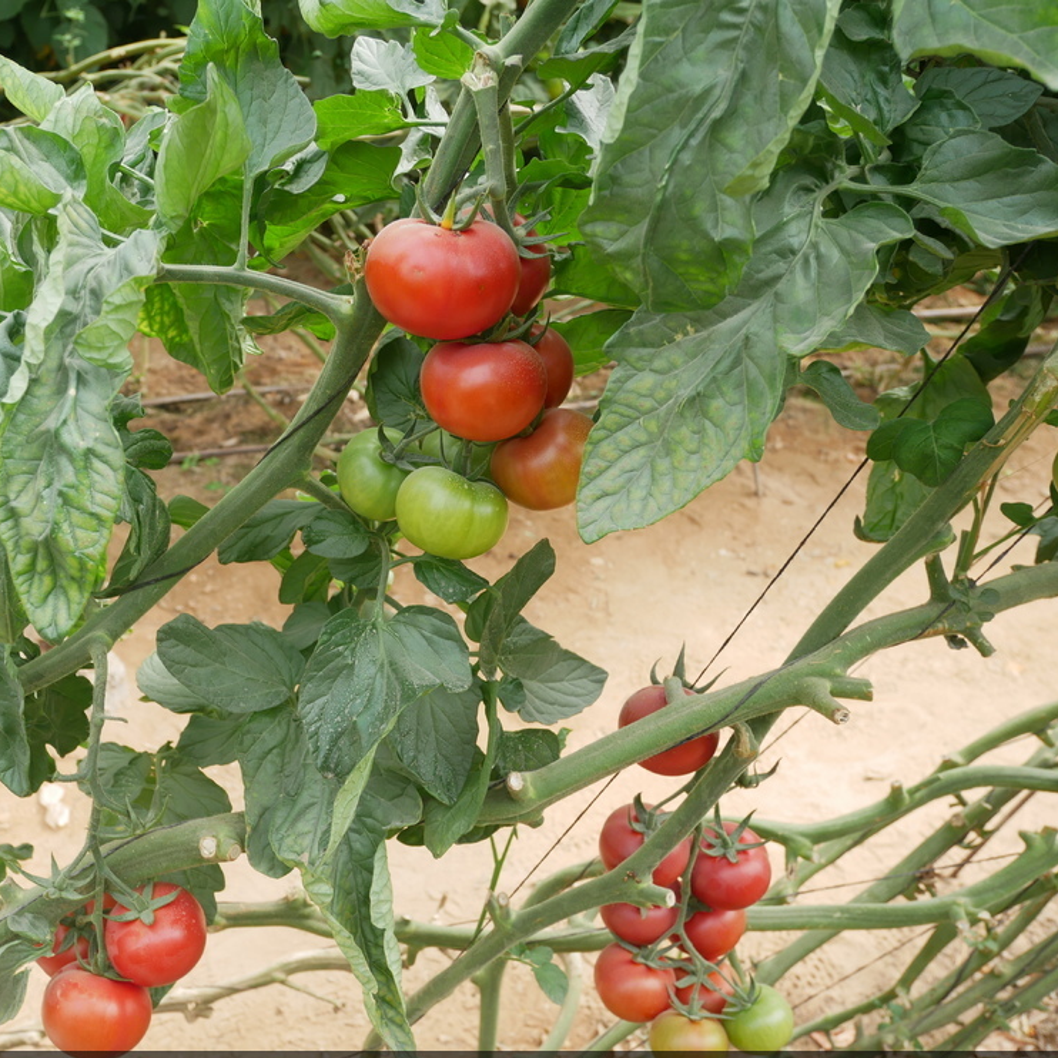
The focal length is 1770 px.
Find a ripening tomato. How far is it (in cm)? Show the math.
Pixel: (442, 277)
Endpoints: (365, 271), (519, 281)
Size in the image = sqrt((519 - 365)^2 + (281 - 271)^2) = 154 px
Real size: about 6.9 cm
Distance = focal length * real size / size in the image = 1770 * 6.9 / 154 = 79.3 cm
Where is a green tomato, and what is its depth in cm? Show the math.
Pixel: (449, 512)
Endpoints: (397, 496), (505, 531)
Size in the image = sqrt((505 - 397)^2 + (531 - 496)^2) = 114 px
Real size: about 5.5 cm
Distance = focal length * real size / size in the image = 1770 * 5.5 / 114 = 85.4 cm
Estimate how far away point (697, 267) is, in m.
0.675
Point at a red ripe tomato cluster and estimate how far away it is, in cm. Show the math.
Pixel: (471, 384)
Endpoints: (462, 230), (479, 553)
Size in the image = sqrt((479 - 462)^2 + (553 - 230)^2) = 323 px
Real size: about 15.3 cm
Distance = focal length * real size / size in the image = 1770 * 15.3 / 323 = 83.8 cm
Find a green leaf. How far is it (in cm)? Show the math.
Pixel: (70, 419)
Endpoints: (40, 629), (93, 216)
Size in the image = sqrt((93 - 40)^2 + (629 - 216)^2) = 416 px
Real size: about 16.5 cm
Distance = focal length * real size / size in the image = 1770 * 16.5 / 416 = 70.2 cm
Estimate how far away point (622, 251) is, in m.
0.675
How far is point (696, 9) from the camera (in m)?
0.642
